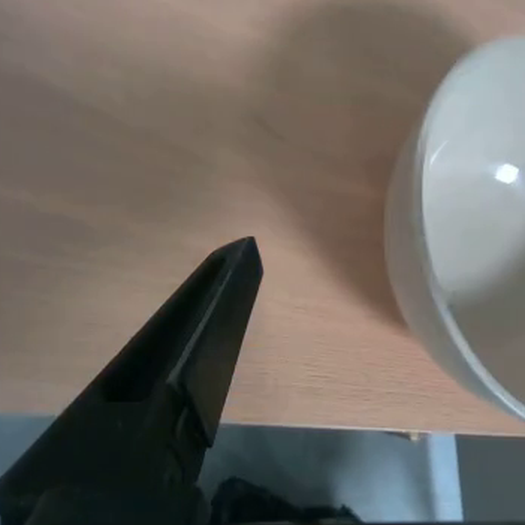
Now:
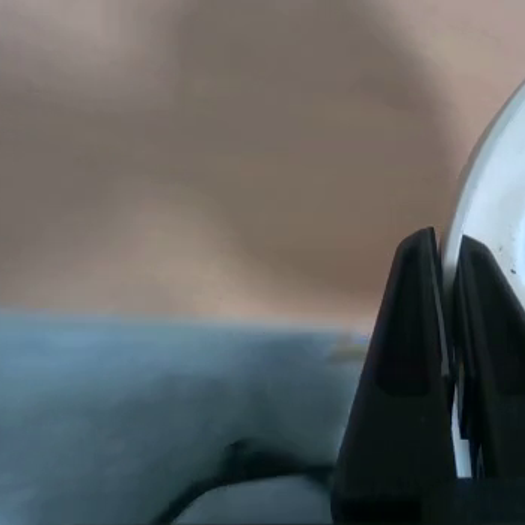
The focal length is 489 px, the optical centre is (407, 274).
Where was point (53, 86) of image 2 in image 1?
[49, 156]
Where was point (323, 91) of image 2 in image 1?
[342, 165]
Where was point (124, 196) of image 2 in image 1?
[114, 280]
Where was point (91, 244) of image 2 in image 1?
[71, 335]
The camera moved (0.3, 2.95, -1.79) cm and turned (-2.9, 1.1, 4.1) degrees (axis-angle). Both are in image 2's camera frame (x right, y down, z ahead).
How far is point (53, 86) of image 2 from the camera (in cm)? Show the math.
Match in image 1: (49, 156)
Lens distortion: too large to triangulate
Estimated depth ≈ 17.4 cm
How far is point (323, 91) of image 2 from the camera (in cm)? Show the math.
Match in image 1: (342, 165)
Lens distortion: small
Corrected for the turn = (342, 165) rotated by (2.9, -1.1, -4.1) degrees = (323, 144)
Shift in y = 144 - 91 = 53 px
Pixels from centre = 144 - 274 = -130 px
Depth = (focal length · move down - pixels from centre · move ahead) / shift = (489 · 2.95 - (-130) · (-1.79)) / 53 = (1442.55 - 232.7) / 53 = 1209.85 / 53 = 22.8 cm
